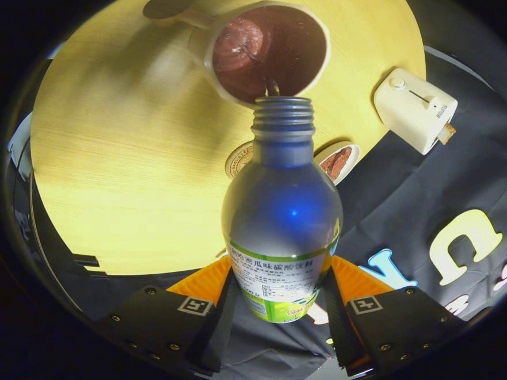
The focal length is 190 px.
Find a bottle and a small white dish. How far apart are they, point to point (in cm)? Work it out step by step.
Bottle: pixel (282, 208), depth ≈ 7.5 cm
Small white dish: pixel (341, 145), depth ≈ 40.5 cm
Offset across the image ≈ 17.2 cm
Depth offset = 40.5 - 7.5 = 33.0 cm
Distance = √(offset across the image² + depth offset²) = √(17.2² + 33.0²) = 37.2 cm
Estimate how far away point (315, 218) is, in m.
0.078
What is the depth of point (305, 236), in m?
0.077
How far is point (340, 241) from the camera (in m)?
0.682
